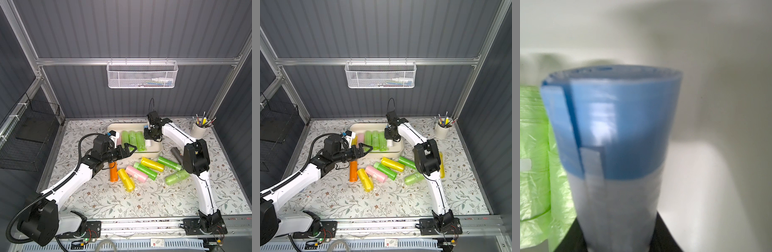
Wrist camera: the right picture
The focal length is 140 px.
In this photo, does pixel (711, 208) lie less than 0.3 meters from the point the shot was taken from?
Yes
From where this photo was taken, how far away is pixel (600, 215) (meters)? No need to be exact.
0.05 meters.
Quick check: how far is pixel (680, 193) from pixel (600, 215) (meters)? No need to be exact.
That's roughly 0.11 meters.
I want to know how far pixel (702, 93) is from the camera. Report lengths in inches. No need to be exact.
5 inches or so.
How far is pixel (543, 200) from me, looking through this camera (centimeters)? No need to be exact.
Around 11 centimeters.
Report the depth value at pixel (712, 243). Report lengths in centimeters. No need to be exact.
Its depth is about 15 centimeters.
